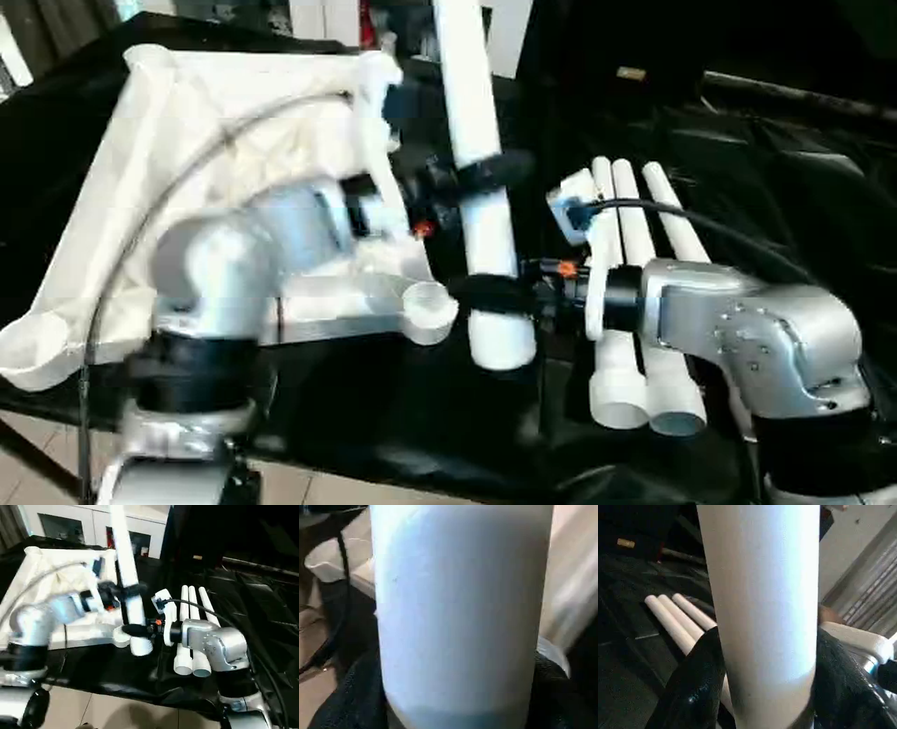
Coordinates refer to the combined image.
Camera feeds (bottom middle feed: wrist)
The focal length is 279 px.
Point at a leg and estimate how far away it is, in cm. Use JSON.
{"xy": [462, 598], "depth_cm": 5.6}
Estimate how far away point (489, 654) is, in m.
0.060
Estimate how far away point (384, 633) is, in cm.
6.7
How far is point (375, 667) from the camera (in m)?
0.079
